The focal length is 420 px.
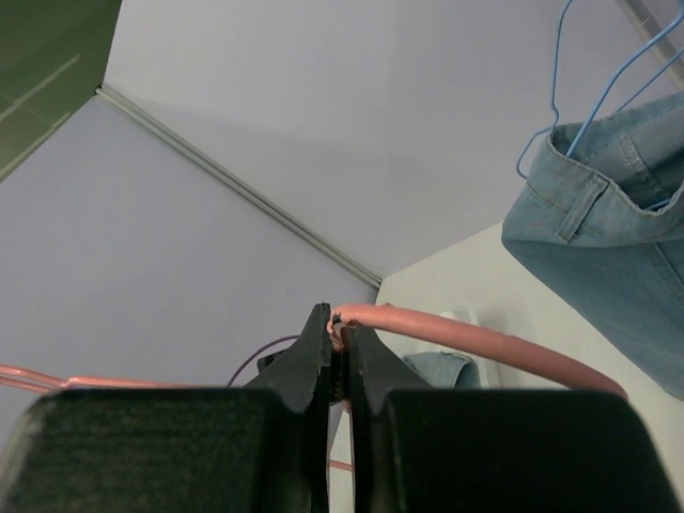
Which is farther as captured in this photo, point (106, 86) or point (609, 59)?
point (106, 86)

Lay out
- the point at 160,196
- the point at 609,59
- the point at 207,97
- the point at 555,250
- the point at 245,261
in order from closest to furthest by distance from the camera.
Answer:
the point at 555,250
the point at 609,59
the point at 207,97
the point at 160,196
the point at 245,261

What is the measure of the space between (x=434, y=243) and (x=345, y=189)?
283 millimetres

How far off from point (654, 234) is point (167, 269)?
3.083ft

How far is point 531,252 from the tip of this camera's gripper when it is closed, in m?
0.304

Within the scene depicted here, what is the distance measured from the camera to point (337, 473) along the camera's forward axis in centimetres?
96.7

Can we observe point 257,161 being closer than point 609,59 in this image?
No

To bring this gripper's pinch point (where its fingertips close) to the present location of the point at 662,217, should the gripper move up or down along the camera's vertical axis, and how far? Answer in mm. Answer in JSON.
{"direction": "up", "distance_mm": 50}

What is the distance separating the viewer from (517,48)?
70.0 cm

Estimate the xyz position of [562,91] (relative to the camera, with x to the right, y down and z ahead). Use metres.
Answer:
(0.382, -0.300, 0.732)

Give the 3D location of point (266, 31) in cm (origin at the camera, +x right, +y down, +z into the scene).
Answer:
(-15.3, -44.1, 79.7)

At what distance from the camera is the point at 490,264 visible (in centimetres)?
94.9

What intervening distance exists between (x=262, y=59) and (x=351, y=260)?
25.09 inches

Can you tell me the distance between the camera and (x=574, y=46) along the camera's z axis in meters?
0.673

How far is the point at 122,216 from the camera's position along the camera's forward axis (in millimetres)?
964

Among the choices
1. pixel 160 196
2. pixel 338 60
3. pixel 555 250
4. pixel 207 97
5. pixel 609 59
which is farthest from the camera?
pixel 160 196

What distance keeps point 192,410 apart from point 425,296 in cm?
107.9

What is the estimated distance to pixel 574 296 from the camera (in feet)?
1.412

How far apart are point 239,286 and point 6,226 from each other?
49.6 centimetres

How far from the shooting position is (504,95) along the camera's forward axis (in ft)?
2.517

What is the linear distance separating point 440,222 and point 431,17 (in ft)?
1.625

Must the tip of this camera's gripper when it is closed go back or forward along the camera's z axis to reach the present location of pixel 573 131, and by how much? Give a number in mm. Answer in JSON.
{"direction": "forward", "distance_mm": 196}

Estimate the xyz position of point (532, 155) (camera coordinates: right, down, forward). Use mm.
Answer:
(379, -215, 846)

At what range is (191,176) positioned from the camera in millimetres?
1101

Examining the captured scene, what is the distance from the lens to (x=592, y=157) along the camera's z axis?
1.088 ft

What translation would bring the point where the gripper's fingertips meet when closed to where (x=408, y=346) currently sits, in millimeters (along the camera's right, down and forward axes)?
(139, 168, 768)

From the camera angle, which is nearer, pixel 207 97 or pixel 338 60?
pixel 338 60
